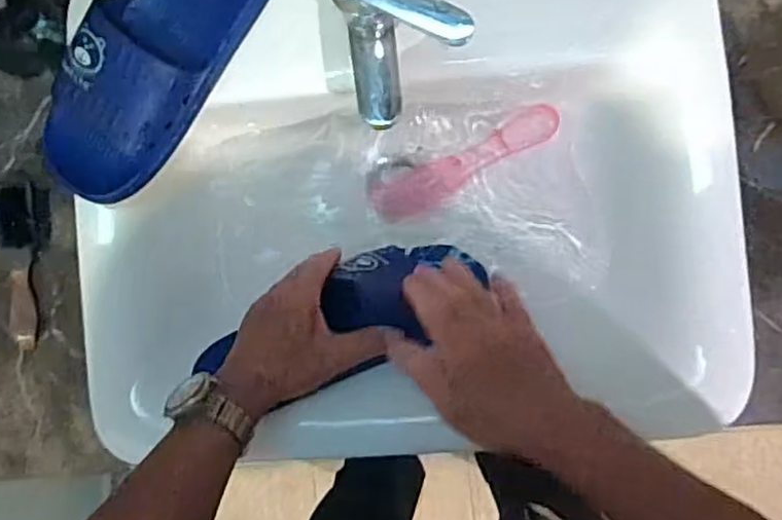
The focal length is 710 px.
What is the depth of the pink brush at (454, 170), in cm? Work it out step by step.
Edge pixels: (373, 208), (560, 121)
Actual size across the line of sight ≈ 19.3 cm
Apparent size = √((560 - 373)² + (208 - 121)²) = 206 px
Depth = focal length × actual size / apparent size = 710 × 19.3 / 206 = 66.5 cm
